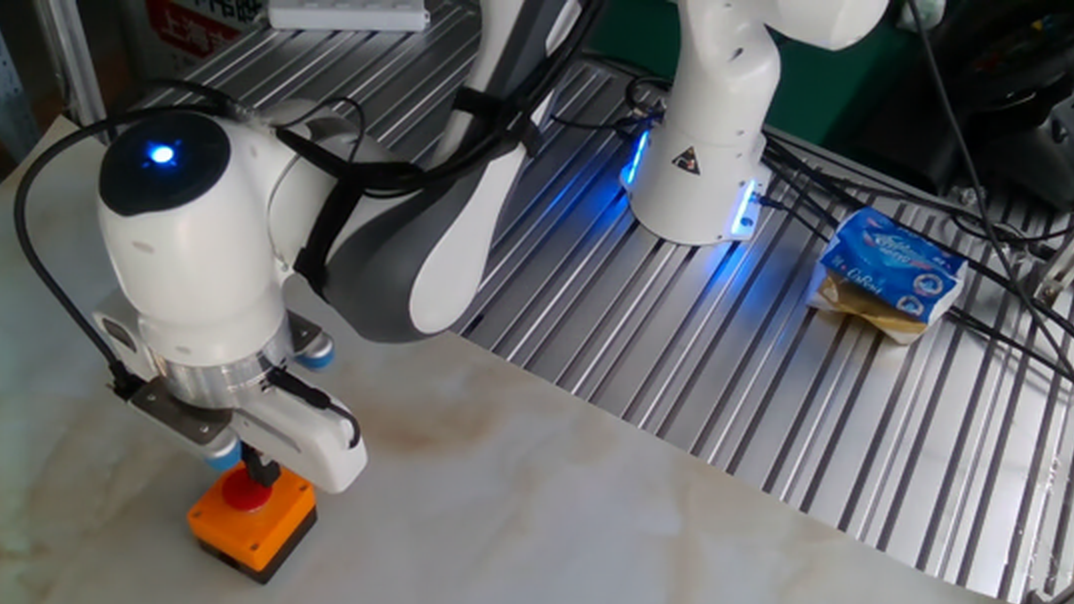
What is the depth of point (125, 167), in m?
0.47
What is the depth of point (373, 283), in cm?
50.4
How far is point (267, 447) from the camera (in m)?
0.64
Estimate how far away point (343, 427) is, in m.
0.59
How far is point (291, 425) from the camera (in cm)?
59.7
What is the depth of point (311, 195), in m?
0.52
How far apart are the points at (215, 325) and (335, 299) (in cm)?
7.1
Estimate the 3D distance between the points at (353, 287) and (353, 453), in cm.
16.0
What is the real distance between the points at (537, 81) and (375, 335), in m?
0.17
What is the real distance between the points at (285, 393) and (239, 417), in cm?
6.5
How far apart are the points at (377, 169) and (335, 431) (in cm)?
17.6
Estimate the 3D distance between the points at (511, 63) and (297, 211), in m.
0.15
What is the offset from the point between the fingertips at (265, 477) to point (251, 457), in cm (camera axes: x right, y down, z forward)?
0.3, -2.1, -4.4
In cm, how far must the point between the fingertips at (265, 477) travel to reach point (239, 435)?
10.3
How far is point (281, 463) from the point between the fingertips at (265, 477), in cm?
11.2
